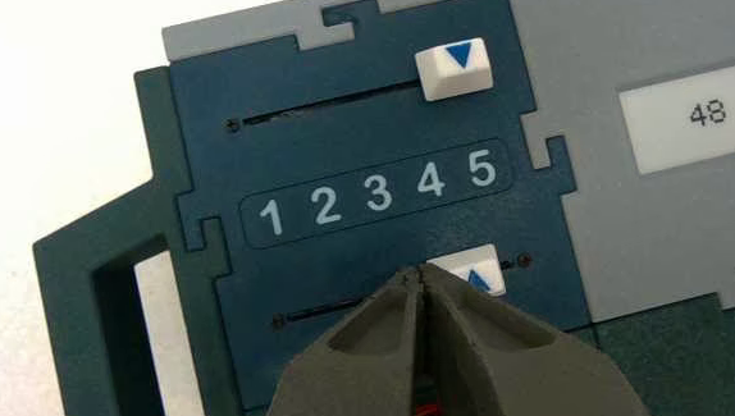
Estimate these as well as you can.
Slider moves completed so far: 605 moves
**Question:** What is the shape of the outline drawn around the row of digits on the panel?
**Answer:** It is a long rectangle with rounded corners.

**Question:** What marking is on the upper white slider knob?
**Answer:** A blue triangle

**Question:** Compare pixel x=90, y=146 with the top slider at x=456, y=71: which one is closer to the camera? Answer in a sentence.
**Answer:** The nearer one is the top slider at x=456, y=71.

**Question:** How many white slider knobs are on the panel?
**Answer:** Two

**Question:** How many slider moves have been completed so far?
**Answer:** 605 slider moves have been completed so far.

